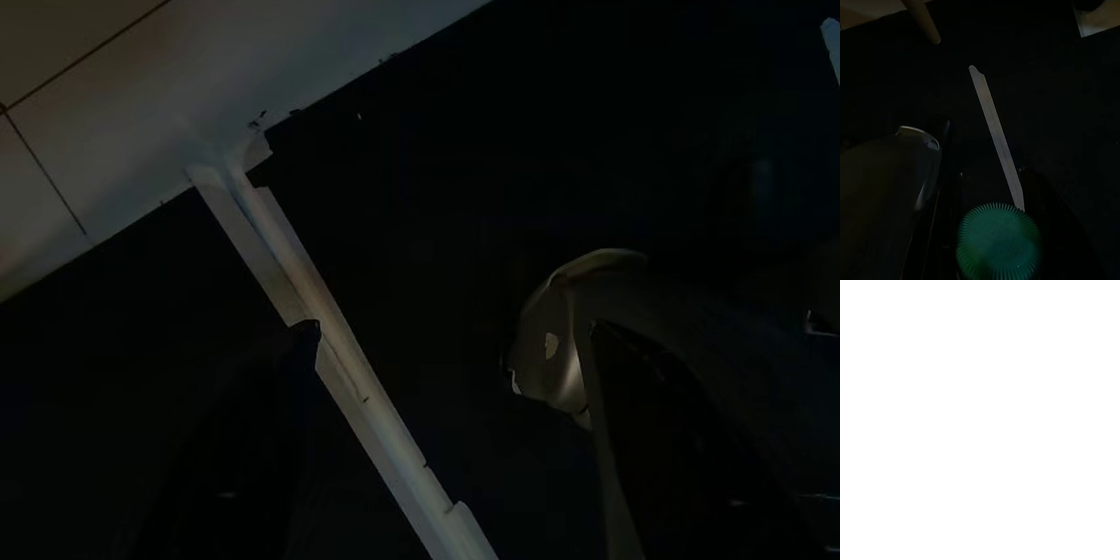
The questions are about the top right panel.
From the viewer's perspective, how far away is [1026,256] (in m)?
0.067

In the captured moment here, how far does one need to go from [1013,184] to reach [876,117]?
387 millimetres

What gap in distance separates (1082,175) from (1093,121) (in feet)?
0.460

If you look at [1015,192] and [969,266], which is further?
[1015,192]

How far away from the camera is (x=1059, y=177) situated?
61.0cm

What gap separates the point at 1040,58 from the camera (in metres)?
0.591

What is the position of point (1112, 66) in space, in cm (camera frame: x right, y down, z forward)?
(33.1, -18.5, 59.8)

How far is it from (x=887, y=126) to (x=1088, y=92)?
514 millimetres

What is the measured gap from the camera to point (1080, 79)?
59.8 centimetres

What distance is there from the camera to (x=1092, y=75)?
0.598m

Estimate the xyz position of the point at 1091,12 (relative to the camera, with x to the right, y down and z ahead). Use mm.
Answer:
(275, -316, 589)

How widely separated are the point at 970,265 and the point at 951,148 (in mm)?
537

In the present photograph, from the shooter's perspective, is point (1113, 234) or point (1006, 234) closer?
point (1006, 234)

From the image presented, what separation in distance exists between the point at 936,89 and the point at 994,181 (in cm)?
27.7

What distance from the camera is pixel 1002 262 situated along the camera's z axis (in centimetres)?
6.6

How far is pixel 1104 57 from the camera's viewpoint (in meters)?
0.597

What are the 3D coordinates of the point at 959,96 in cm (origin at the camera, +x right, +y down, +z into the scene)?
(-5.3, -11.0, 59.1)

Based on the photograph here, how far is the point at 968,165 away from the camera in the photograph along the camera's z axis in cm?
60.1

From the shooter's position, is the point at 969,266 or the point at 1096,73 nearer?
the point at 969,266

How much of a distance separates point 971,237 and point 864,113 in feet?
1.947

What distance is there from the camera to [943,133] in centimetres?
52.4
